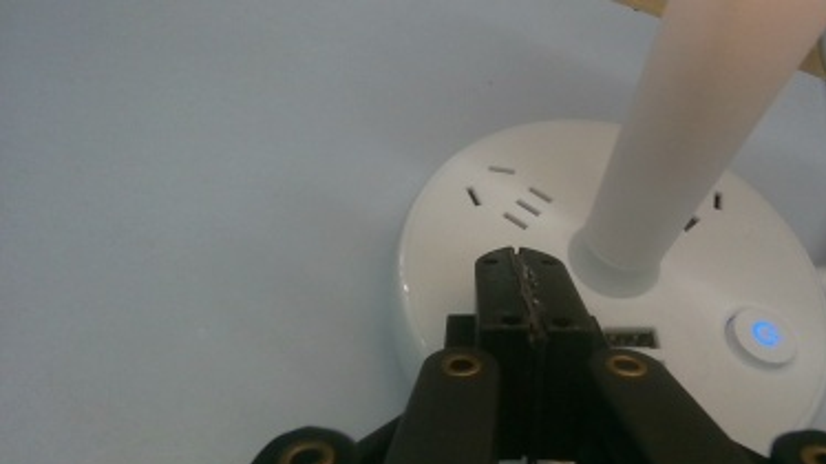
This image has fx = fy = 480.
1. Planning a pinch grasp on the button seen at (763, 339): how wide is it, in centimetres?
1.6 cm
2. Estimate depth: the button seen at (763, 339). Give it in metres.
0.116 m
